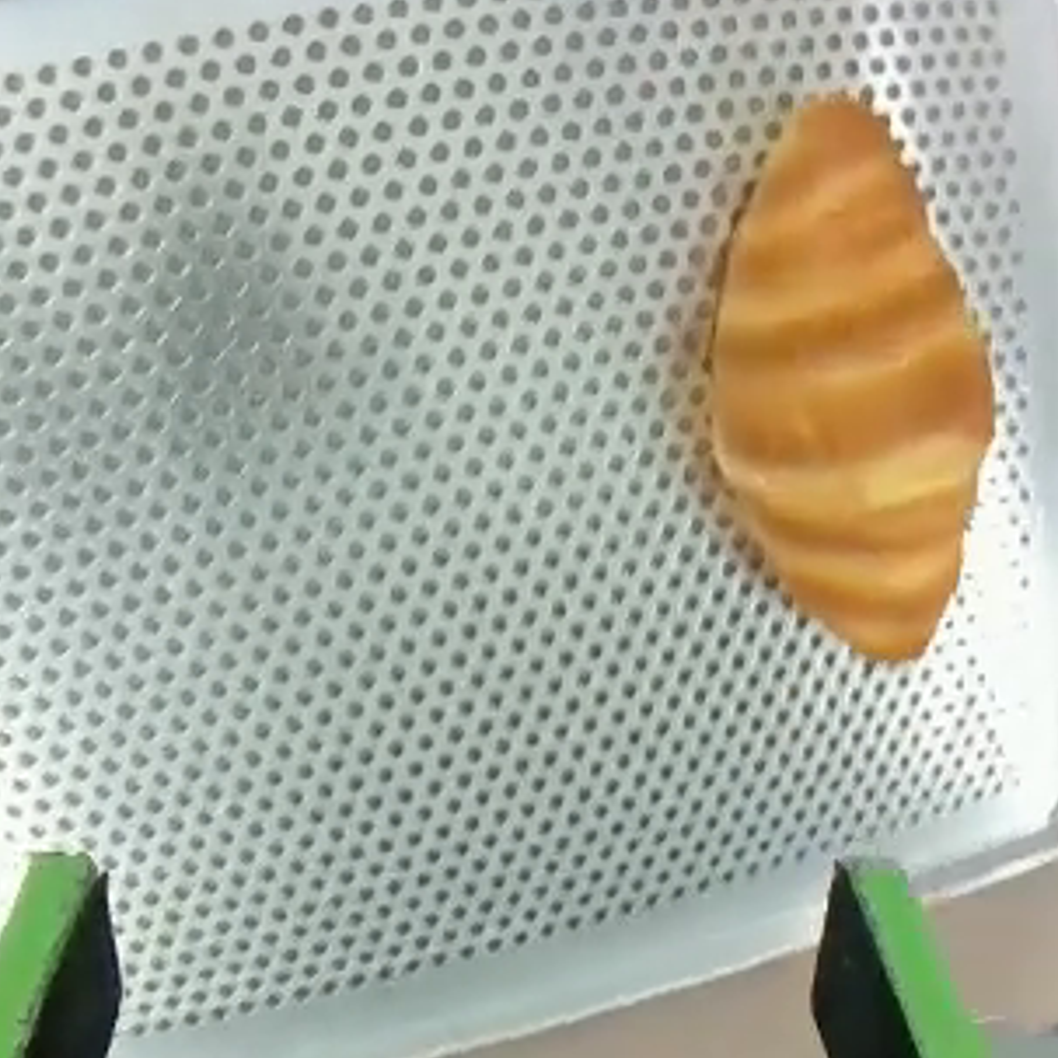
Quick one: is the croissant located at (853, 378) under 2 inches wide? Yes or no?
No.
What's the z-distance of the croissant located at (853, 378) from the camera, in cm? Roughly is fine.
About 28 centimetres.
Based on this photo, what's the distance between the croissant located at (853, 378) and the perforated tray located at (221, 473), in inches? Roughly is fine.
About 6 inches.
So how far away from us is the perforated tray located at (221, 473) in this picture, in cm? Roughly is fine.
About 30 centimetres.
